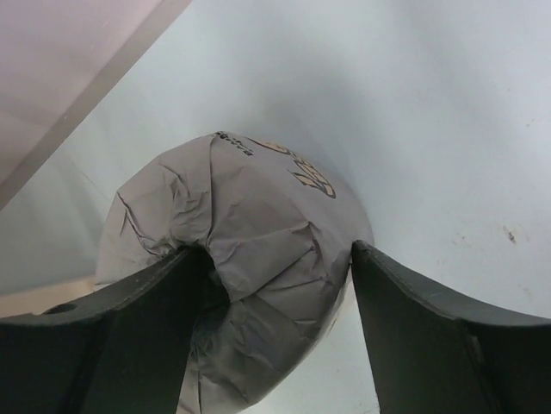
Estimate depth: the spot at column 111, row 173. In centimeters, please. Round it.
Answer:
28 centimeters
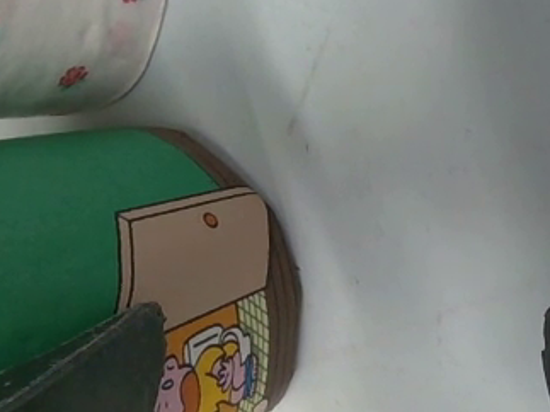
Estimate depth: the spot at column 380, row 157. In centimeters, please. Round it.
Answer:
18 centimeters
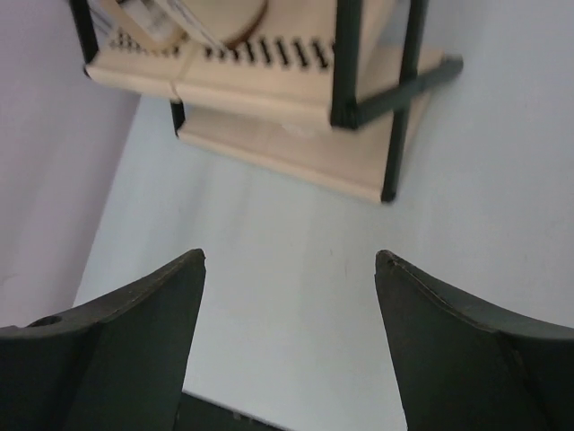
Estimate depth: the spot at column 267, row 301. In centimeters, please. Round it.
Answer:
54 centimeters
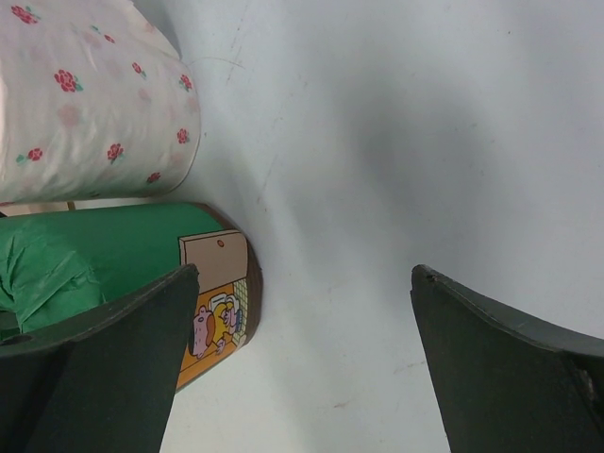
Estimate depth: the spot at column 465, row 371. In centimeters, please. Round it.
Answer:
10 centimeters
